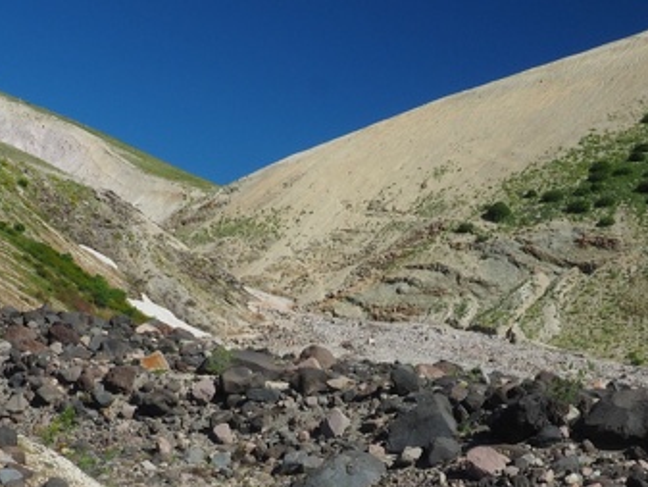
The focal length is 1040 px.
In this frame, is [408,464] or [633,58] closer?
[408,464]

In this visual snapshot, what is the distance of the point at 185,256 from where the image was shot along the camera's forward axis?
54.0m

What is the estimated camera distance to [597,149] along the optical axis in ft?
225

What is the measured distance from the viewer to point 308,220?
239ft

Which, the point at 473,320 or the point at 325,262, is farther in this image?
the point at 325,262

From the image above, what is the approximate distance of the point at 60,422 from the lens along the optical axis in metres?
20.1

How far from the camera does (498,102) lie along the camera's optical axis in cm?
7952

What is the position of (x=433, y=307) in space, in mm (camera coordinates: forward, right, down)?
(56181, 5831, 3454)

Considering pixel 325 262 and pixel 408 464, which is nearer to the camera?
pixel 408 464

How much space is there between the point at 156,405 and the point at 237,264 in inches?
1913

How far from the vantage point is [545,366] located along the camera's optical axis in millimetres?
42068

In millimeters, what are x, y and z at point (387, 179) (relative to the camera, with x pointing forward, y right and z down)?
(74419, 4381, -4341)

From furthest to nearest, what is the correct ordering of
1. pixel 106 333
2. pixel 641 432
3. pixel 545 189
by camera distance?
pixel 545 189
pixel 106 333
pixel 641 432

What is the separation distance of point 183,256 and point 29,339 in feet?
95.6

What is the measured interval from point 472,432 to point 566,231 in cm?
4014

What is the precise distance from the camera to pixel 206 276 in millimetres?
52413

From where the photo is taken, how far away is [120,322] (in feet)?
104

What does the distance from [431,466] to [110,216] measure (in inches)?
1430

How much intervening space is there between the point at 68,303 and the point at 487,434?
2030 centimetres

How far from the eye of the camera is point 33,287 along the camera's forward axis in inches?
1413

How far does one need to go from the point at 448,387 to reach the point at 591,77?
5915 centimetres

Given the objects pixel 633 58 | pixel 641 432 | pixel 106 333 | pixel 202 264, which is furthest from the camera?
pixel 633 58

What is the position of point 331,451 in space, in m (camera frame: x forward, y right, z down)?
(20.35, 0.15, 4.11)
